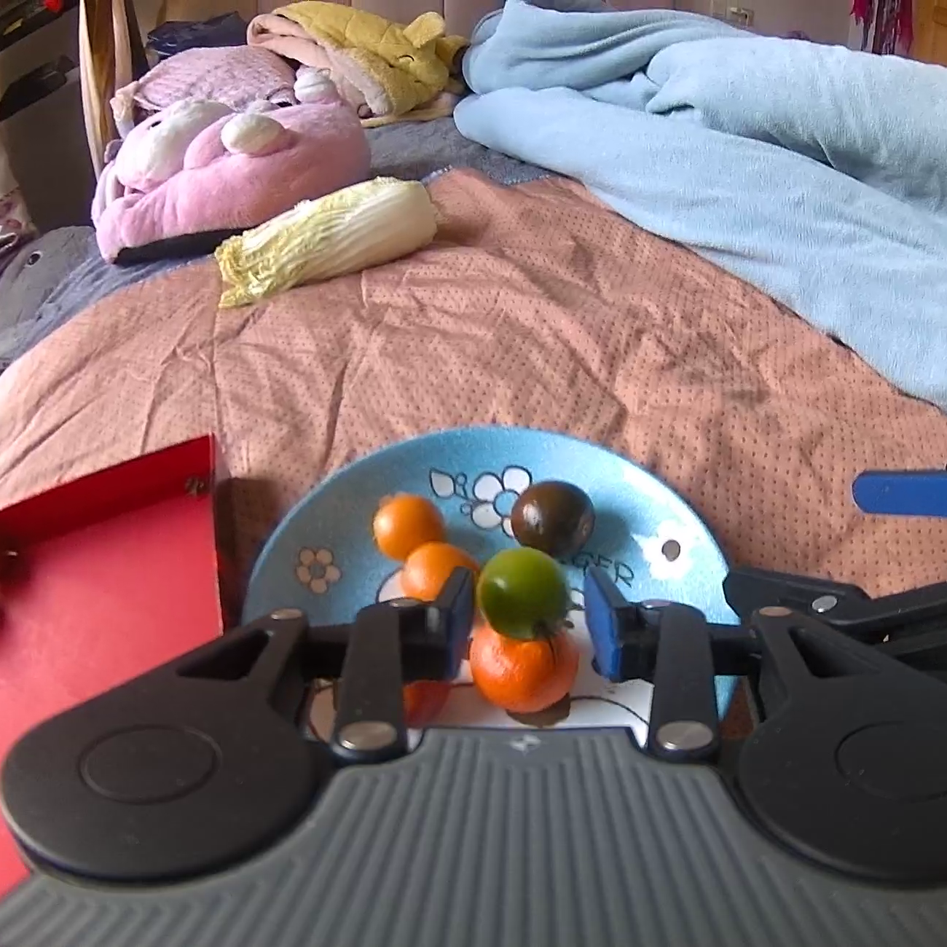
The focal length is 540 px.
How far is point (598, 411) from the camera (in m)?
0.317
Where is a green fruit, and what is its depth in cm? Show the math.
Position in the image: (522, 601)
Edges: (523, 547), (523, 641)
Span in pixels = 641 - 547 = 94 px
True span ≈ 2.6 cm
Depth = focal length * true span / span in pixels = 540 * 2.6 / 94 = 14.9 cm
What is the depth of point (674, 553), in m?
0.236
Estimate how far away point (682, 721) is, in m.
0.063
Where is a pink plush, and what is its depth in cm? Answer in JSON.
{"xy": [227, 168], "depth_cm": 45.3}
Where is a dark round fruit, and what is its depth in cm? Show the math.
Position in the image: (553, 516)
Edges: (515, 502), (592, 533)
Span in pixels = sqrt((592 - 515)^2 + (533 - 502)^2) = 83 px
True span ≈ 3.7 cm
Depth = focal length * true span / span in pixels = 540 * 3.7 / 83 = 24.1 cm
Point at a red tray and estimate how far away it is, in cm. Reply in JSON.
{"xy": [83, 618], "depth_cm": 20.1}
